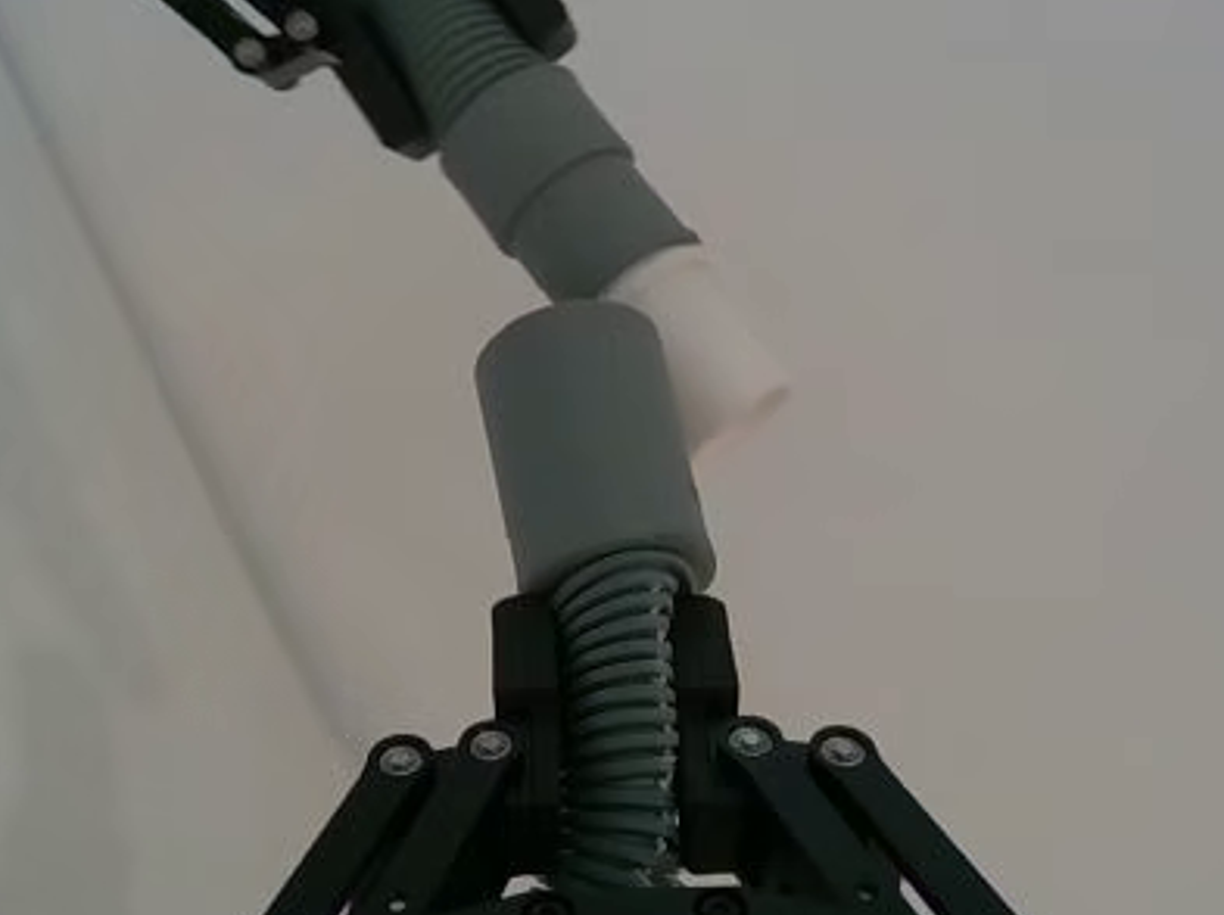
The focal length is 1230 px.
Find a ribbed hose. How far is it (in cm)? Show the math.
Pixel: (612, 611)
Endpoints: (568, 718), (674, 718)
Size in the image = 674 − 568 = 106 px
Real size ≈ 1.4 cm
Depth = focal length × real size / size in the image = 1230 × 1.4 / 106 = 16.2 cm
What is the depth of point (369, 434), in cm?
52.9
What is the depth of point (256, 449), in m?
0.496
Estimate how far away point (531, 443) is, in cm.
17.1
